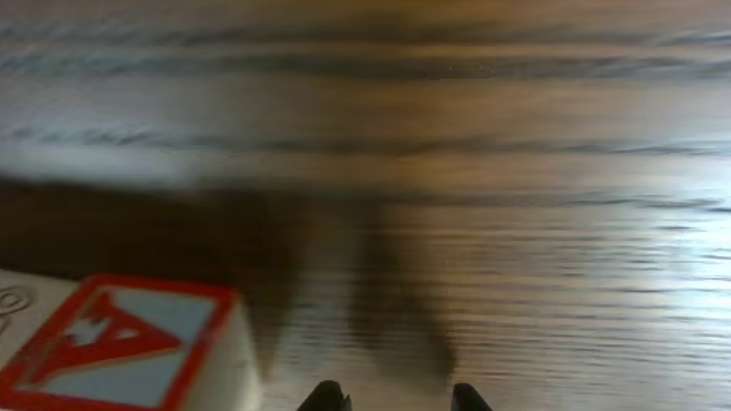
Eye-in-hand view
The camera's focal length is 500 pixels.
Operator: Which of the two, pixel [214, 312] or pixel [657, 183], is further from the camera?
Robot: pixel [214, 312]
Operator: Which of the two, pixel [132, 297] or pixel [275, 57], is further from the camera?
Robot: pixel [132, 297]
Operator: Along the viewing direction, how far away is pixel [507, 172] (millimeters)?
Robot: 71
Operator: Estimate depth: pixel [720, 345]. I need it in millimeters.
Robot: 81
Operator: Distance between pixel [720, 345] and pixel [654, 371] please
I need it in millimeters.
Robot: 12
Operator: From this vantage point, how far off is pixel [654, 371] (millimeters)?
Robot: 87
